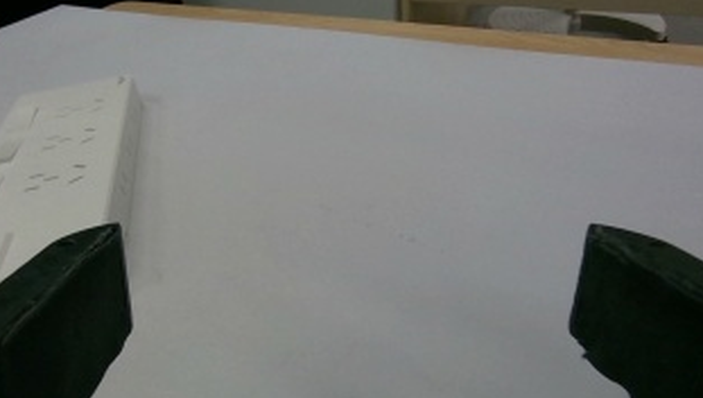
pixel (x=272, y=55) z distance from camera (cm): 43.1
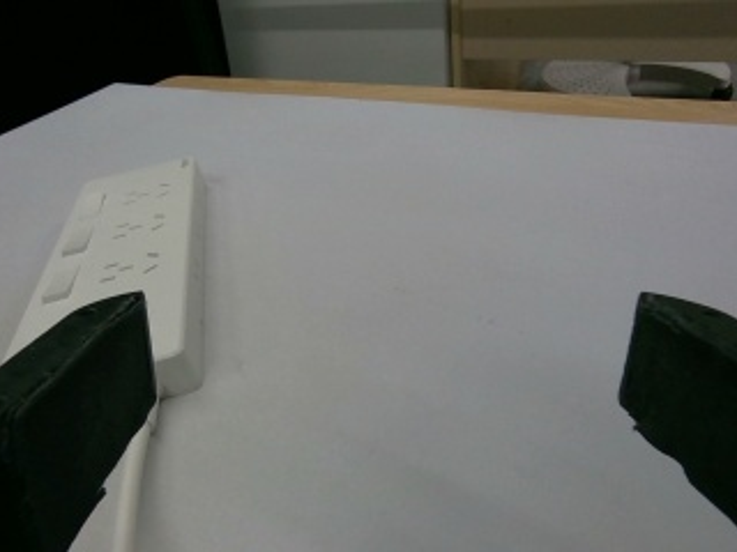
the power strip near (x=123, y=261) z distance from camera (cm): 27.0
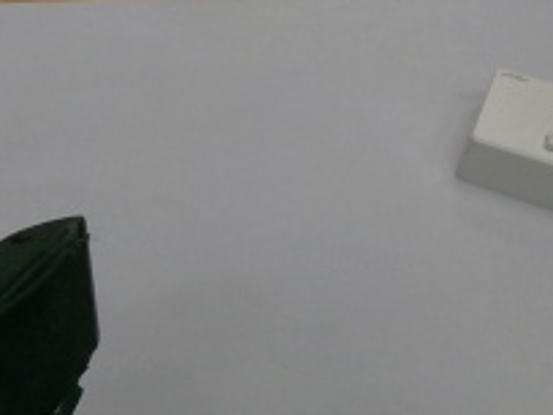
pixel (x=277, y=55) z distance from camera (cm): 37.4
